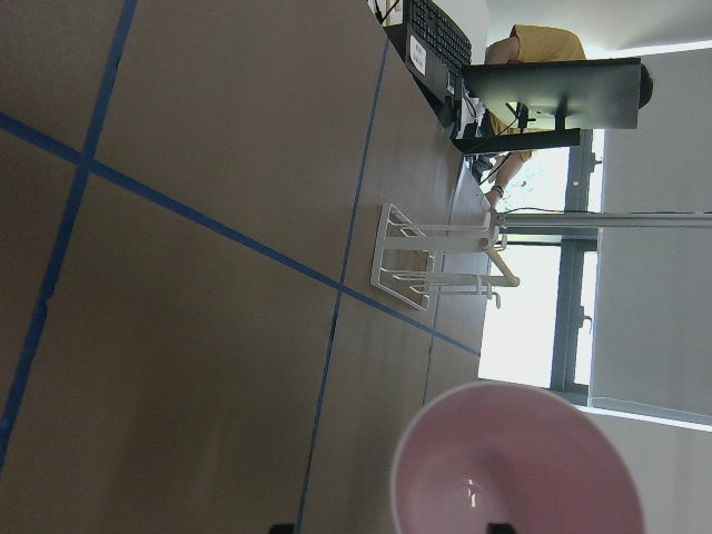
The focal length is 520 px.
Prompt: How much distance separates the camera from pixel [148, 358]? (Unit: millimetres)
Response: 436

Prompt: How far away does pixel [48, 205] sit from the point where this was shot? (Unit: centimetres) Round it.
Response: 35

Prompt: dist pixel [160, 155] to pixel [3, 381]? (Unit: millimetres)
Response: 207

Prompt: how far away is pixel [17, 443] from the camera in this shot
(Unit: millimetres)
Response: 344

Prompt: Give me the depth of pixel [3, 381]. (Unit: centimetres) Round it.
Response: 34

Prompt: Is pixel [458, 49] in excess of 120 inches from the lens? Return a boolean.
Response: False

